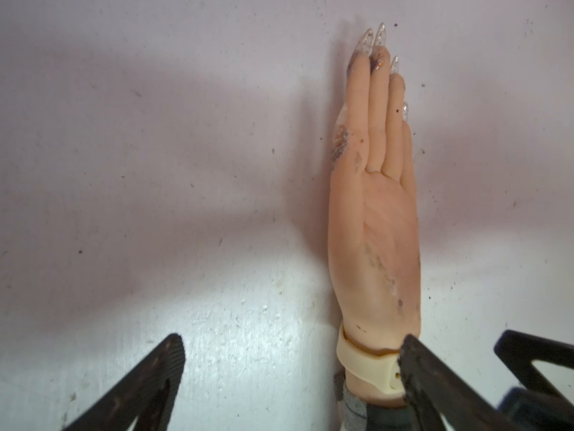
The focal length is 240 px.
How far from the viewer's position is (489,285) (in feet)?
0.88

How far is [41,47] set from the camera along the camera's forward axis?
0.10 meters

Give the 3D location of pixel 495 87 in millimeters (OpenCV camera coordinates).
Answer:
(221, -127, 252)

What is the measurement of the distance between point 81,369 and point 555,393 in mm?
210

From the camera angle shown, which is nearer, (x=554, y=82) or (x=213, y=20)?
(x=213, y=20)

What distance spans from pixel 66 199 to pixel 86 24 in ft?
0.23

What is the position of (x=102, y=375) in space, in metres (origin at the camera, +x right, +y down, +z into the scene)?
(-0.085, 0.069, 0.112)

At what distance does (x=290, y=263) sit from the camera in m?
0.15

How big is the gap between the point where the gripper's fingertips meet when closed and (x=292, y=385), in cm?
8.4

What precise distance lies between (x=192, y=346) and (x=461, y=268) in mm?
251

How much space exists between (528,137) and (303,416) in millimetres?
379

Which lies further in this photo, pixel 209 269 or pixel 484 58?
pixel 484 58

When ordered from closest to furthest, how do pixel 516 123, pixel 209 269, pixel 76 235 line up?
pixel 76 235 → pixel 209 269 → pixel 516 123

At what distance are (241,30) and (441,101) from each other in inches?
7.15

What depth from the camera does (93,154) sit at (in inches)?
4.10

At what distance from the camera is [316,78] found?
0.15 meters

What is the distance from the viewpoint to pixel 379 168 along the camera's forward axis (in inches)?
5.93

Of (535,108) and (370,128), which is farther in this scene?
(535,108)

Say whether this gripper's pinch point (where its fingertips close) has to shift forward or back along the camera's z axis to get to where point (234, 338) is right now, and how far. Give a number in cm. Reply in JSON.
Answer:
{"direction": "forward", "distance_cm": 4.4}

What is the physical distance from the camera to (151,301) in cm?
11.9

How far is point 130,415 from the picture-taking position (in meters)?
0.07

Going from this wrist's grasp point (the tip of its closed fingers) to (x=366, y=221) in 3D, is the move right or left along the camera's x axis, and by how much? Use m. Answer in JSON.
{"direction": "right", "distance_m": 0.044}

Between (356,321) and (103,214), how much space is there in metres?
0.14

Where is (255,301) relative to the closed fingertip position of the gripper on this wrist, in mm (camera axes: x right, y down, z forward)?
(-19, -1, 48)

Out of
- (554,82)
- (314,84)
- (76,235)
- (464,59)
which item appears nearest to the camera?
(76,235)

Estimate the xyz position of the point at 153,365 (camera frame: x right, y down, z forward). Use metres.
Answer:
(-0.043, 0.045, 0.077)

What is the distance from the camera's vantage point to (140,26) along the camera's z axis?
0.11m
